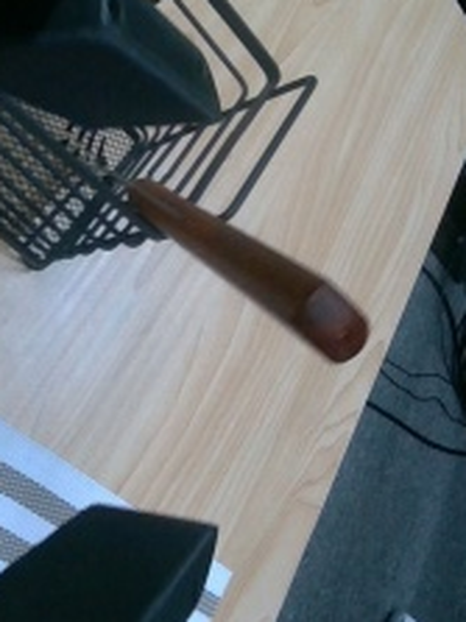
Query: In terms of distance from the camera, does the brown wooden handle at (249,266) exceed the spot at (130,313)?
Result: no
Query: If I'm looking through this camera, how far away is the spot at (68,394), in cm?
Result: 29.1 cm
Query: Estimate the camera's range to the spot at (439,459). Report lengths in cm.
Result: 156.2 cm
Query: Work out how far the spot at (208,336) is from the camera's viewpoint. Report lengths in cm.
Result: 34.5 cm
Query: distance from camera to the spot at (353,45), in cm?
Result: 43.5 cm
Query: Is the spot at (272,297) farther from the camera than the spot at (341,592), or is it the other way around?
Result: the spot at (341,592)
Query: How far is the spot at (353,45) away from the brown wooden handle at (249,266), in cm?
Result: 38.1 cm
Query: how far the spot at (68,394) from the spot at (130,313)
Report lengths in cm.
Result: 5.1 cm
